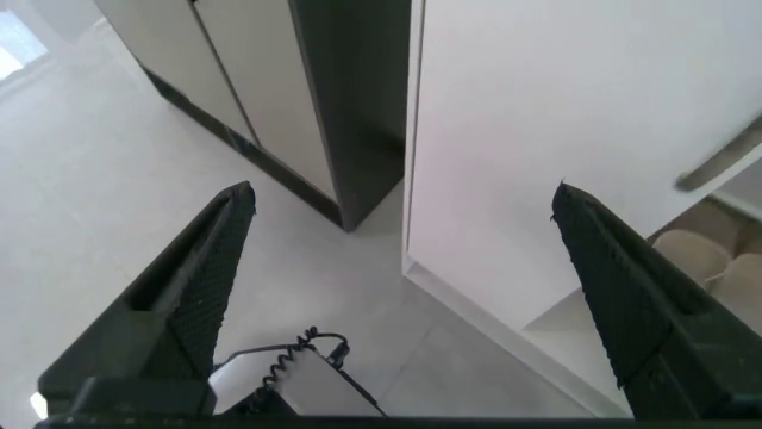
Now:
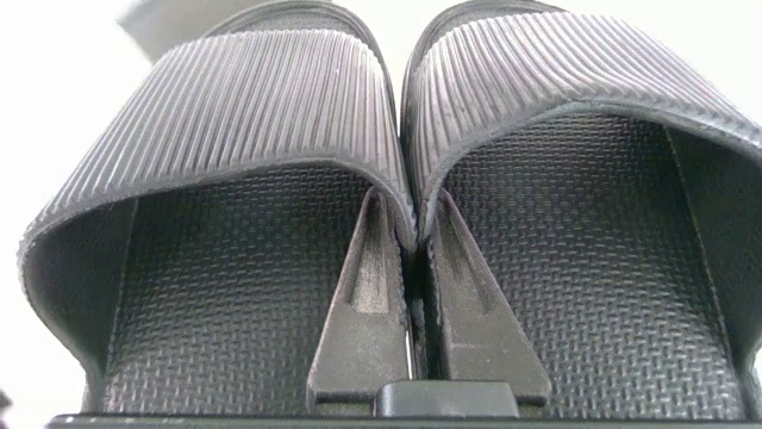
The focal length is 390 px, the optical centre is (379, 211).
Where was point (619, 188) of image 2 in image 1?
out of view
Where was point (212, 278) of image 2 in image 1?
out of view
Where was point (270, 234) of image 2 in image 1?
out of view
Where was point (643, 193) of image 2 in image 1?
out of view
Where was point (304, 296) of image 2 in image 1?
out of view
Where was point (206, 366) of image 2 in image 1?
out of view
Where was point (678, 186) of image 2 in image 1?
out of view
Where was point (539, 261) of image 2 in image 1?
out of view
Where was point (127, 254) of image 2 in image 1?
out of view
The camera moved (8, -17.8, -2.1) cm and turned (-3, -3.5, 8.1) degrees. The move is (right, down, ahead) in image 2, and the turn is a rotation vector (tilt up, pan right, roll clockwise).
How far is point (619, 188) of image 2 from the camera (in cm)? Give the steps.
Match in image 1: out of view, so can't triangulate
Estimated depth ≈ 13.2 cm
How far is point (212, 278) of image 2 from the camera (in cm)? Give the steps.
Match in image 1: out of view, so can't triangulate
Estimated depth ≈ 13.0 cm
